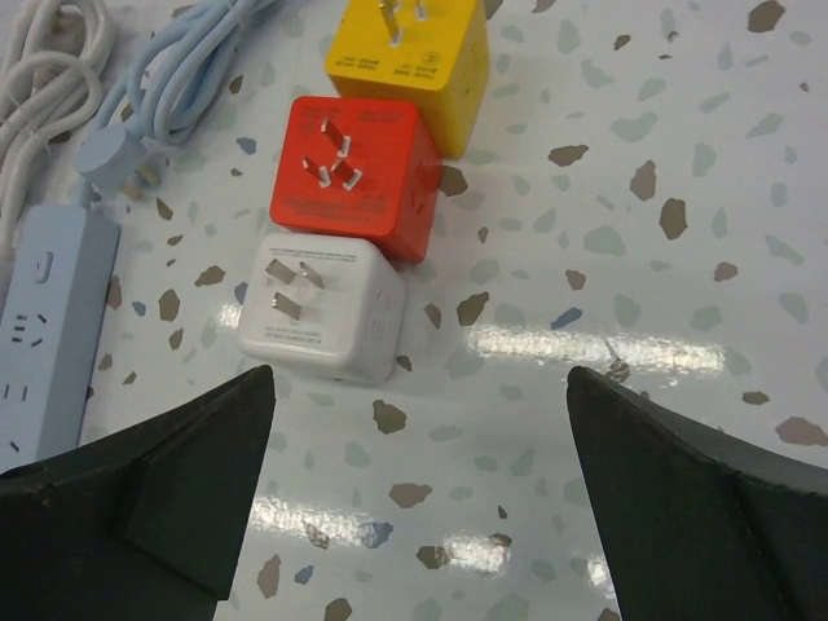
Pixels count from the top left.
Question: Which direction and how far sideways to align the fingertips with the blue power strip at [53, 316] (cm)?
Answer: 20.4 cm left

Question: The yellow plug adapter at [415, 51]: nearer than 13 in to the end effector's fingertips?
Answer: yes

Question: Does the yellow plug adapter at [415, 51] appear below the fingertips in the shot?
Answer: no

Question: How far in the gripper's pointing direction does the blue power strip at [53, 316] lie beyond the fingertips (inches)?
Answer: 3.8 in

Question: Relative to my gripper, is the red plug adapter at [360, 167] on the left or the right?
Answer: left

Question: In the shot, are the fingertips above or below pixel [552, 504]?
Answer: above

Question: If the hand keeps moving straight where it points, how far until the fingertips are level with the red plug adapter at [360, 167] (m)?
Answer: 0.106 m

